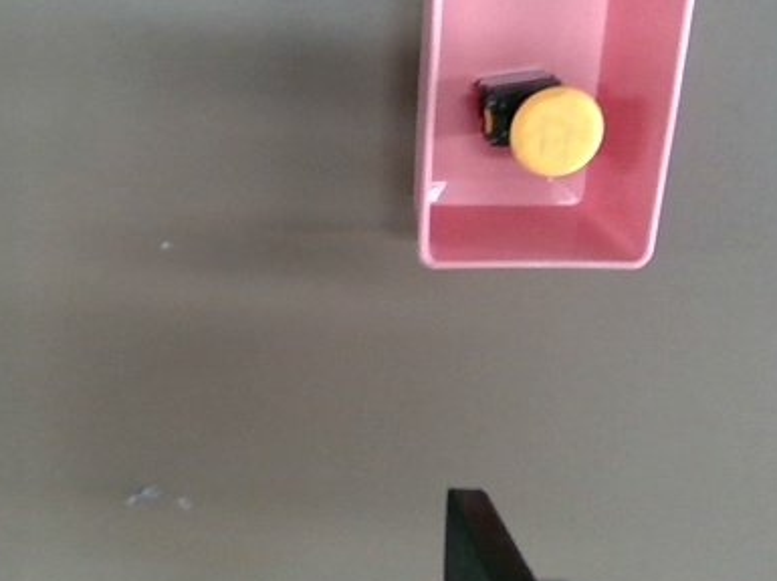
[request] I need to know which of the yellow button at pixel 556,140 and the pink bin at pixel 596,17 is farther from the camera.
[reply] the pink bin
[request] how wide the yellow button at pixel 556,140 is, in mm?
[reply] around 38 mm
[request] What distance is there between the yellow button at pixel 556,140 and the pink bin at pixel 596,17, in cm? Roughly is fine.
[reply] around 10 cm
